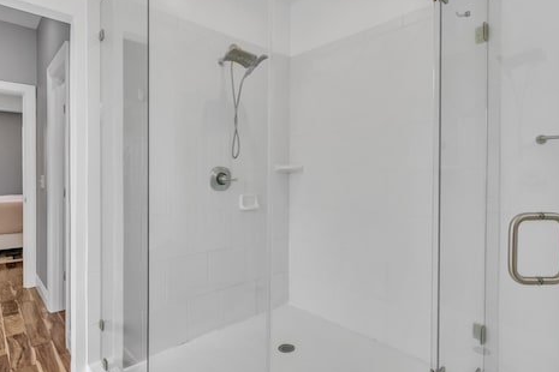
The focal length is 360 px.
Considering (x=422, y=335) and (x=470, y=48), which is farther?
(x=422, y=335)

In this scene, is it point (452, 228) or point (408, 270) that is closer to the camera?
point (452, 228)

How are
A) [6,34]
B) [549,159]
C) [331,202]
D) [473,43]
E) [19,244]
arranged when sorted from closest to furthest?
[549,159], [473,43], [331,202], [6,34], [19,244]

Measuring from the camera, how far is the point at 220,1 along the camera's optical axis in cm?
156

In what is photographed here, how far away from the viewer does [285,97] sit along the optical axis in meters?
2.85

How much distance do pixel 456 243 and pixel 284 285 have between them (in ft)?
5.54

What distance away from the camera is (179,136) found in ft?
4.95

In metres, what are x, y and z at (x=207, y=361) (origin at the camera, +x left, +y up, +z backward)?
(0.32, -0.79, -1.64)

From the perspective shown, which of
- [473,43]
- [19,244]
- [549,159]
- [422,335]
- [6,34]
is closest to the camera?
[549,159]

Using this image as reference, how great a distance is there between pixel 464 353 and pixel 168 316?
126 centimetres

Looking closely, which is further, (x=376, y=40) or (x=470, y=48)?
(x=376, y=40)

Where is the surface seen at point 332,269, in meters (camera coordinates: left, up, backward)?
(-0.39, -0.61, -2.58)

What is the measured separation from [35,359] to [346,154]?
232cm

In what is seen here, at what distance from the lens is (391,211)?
2.20 metres

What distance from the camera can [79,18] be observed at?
1902 millimetres

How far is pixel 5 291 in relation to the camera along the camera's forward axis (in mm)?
3507

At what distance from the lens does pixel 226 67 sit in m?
1.53

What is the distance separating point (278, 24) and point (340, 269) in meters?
1.95

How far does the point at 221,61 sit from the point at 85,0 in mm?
939

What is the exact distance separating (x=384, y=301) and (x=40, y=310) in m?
2.76

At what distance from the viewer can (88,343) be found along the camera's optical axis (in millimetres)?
1962

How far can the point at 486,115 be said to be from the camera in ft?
4.44

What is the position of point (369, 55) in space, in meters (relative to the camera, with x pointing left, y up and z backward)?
(-0.60, 0.85, -2.28)
